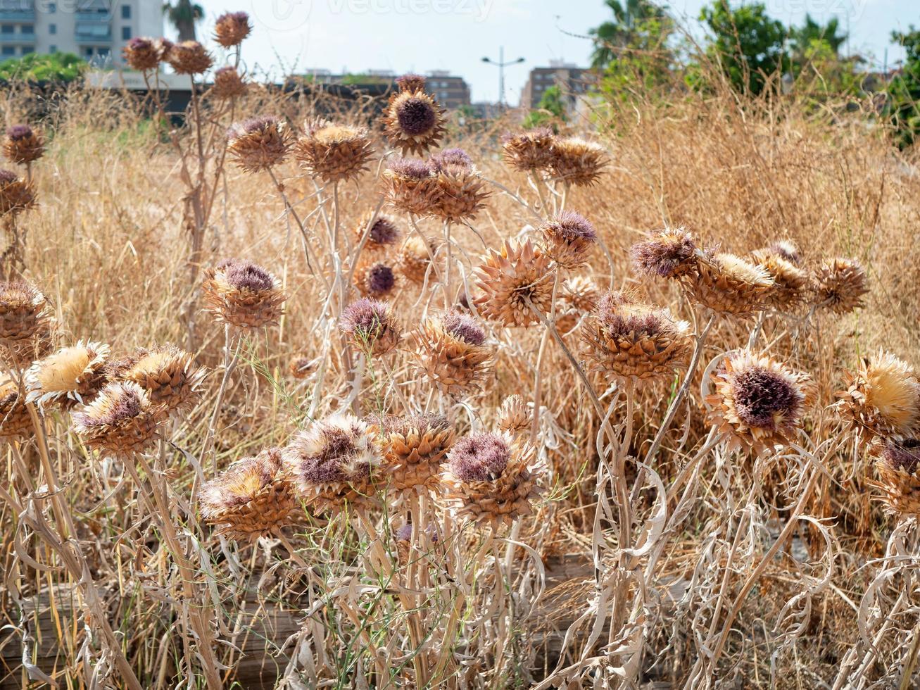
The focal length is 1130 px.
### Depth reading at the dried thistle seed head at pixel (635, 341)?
32.8 inches

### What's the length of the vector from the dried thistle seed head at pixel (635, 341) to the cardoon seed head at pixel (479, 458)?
5.7 inches

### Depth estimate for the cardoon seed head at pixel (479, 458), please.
31.8 inches

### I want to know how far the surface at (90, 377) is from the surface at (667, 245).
17.8 inches

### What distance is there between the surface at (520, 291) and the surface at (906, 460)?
12.3 inches

